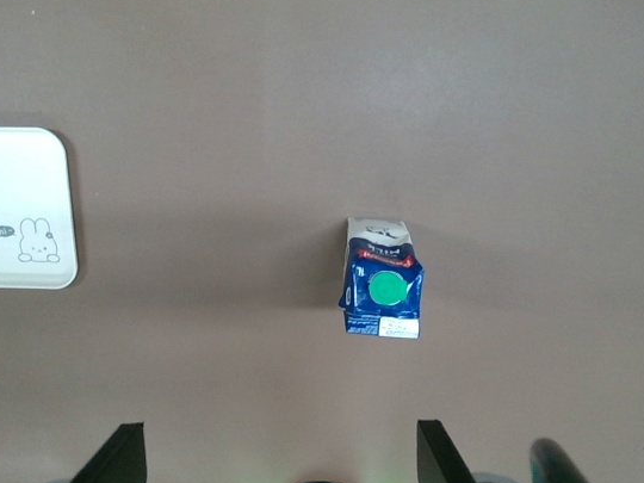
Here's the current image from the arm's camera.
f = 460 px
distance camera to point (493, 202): 614 mm
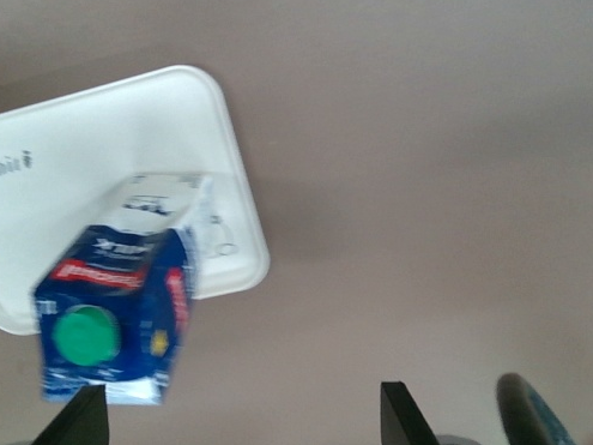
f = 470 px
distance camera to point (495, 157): 426 mm
